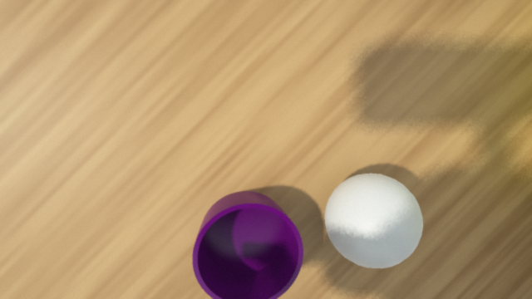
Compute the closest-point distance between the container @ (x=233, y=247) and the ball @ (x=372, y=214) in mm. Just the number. 11
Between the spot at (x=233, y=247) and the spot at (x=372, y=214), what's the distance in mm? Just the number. 59
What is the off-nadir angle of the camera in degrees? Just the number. 11
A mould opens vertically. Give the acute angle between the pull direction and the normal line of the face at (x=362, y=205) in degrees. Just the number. 50
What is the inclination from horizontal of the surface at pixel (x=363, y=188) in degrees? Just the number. 67
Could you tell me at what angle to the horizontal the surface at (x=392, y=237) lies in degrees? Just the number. 7
